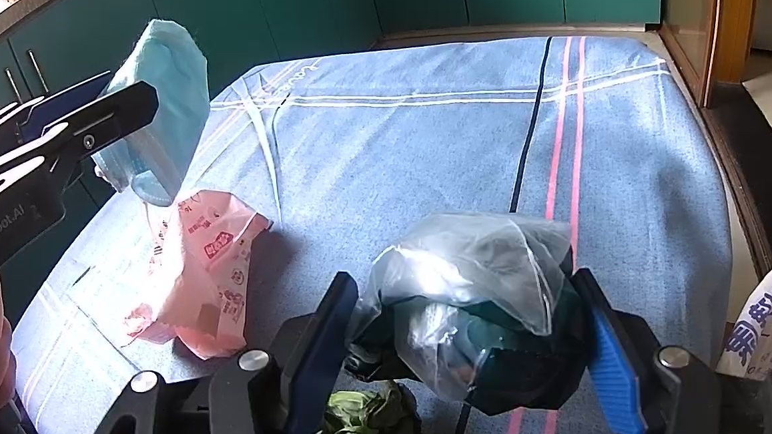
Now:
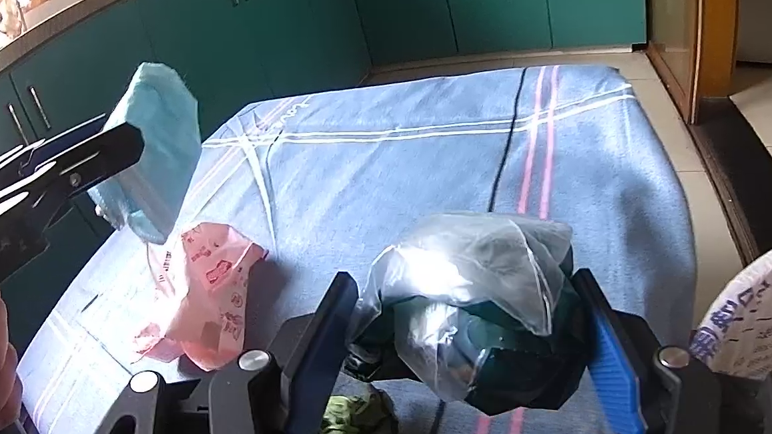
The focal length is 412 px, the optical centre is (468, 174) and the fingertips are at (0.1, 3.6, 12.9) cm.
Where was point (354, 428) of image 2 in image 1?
[372, 431]
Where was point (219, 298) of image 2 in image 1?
[218, 274]
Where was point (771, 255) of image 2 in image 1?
out of view
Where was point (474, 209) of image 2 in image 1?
[499, 186]
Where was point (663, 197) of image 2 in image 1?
[700, 180]
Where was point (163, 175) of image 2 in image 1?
[172, 135]
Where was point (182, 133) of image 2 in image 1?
[192, 92]
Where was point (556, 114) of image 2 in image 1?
[585, 86]
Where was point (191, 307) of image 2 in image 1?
[187, 286]
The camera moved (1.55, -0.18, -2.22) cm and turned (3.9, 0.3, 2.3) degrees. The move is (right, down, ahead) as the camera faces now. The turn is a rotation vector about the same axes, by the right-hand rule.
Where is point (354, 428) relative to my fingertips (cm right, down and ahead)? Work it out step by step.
Match in image 1: (372, 431)
Lens distortion: too large to triangulate
Estimated depth ≈ 14.0 cm
Right of the camera ≈ -4.6 cm
Down from the camera ≈ 10.4 cm
Offset = (right, down, depth) − fingertips = (-4.6, 10.4, 14.0) − (0.1, 3.6, 12.9) = (-4.7, 6.8, 1.1) cm
Between the fingers? no
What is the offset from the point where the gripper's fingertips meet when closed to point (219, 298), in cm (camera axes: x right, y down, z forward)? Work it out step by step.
Match in image 1: (218, 274)
Lens distortion: too large to triangulate
Estimated depth ≈ 20.2 cm
Right of the camera ≈ -14.6 cm
Down from the camera ≈ 7.3 cm
Offset = (right, down, depth) − fingertips = (-14.6, 7.3, 20.2) − (0.1, 3.6, 12.9) = (-14.7, 3.7, 7.3) cm
Between the fingers? no
